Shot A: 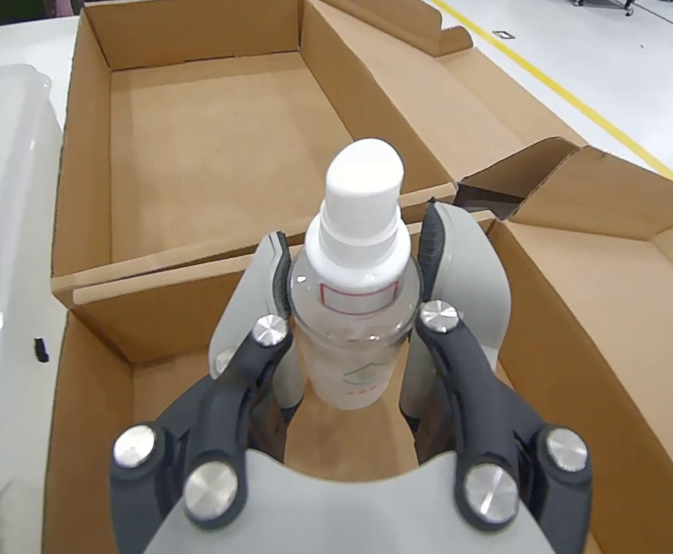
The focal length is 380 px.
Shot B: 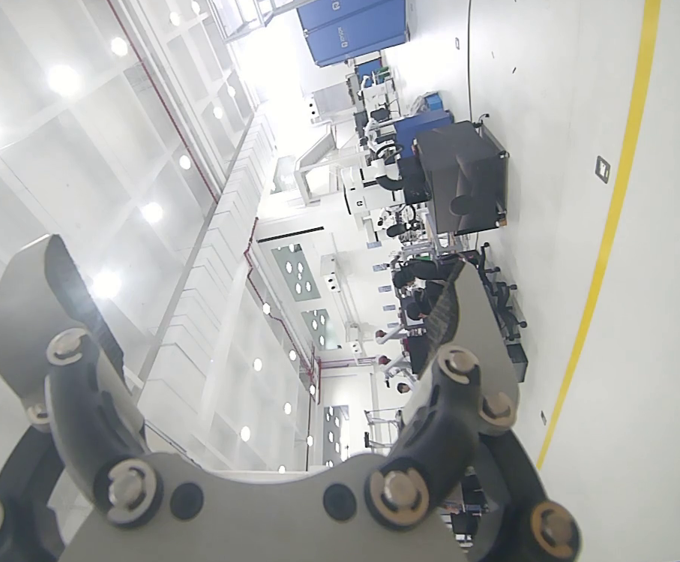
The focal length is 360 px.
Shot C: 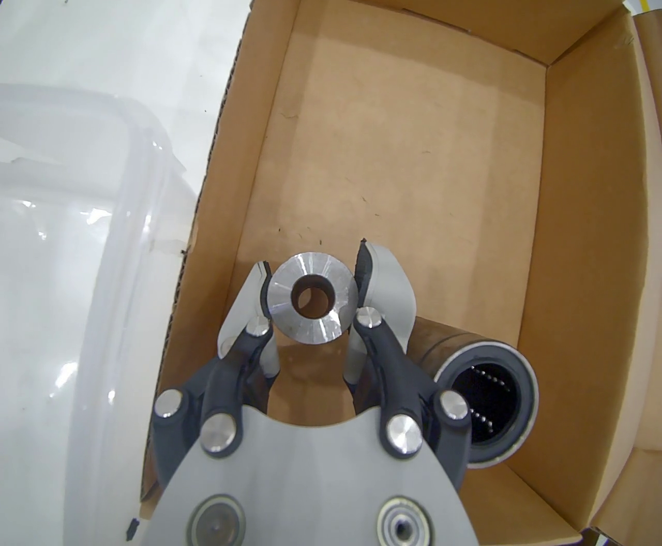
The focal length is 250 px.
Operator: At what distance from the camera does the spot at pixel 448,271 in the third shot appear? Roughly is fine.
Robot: roughly 17 cm
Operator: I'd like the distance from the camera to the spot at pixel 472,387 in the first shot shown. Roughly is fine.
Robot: roughly 7 cm
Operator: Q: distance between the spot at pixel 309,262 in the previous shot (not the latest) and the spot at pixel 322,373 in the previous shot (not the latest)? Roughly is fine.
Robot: roughly 257 cm
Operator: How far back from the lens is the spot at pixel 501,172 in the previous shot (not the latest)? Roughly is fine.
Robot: roughly 305 cm
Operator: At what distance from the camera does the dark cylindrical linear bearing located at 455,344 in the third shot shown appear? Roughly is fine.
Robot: roughly 10 cm
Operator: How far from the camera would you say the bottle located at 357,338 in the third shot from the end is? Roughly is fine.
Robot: roughly 10 cm
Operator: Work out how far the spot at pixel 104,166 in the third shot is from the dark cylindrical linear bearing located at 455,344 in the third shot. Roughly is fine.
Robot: roughly 22 cm
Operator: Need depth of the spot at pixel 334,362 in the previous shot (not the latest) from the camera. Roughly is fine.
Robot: roughly 820 cm
